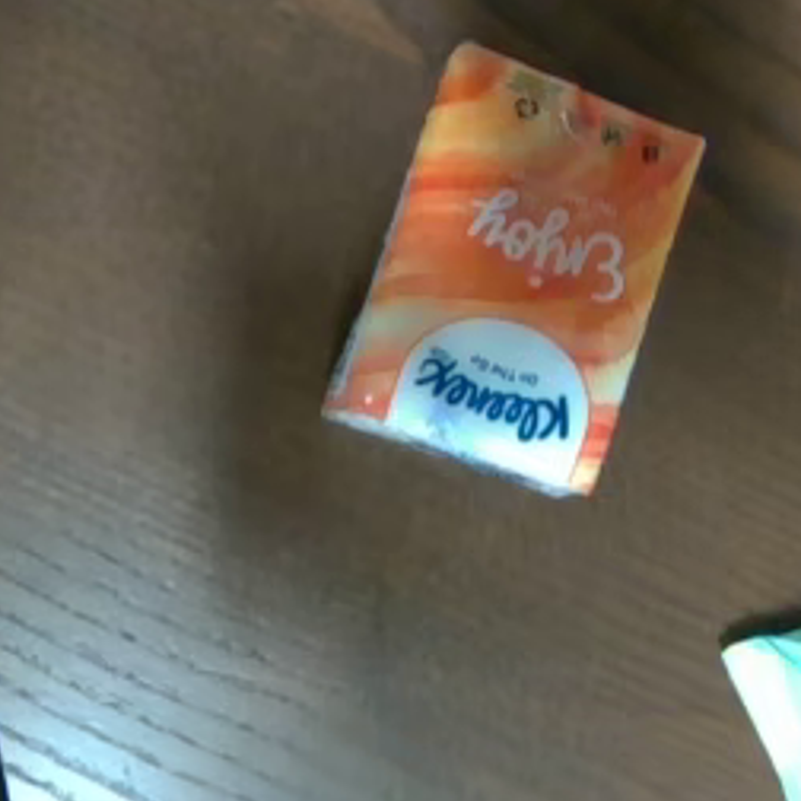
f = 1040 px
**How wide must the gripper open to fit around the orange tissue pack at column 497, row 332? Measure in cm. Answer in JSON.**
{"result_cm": 5.1}

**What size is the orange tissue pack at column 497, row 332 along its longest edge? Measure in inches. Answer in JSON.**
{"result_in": 2.9}

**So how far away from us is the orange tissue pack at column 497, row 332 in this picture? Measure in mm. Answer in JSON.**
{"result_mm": 191}

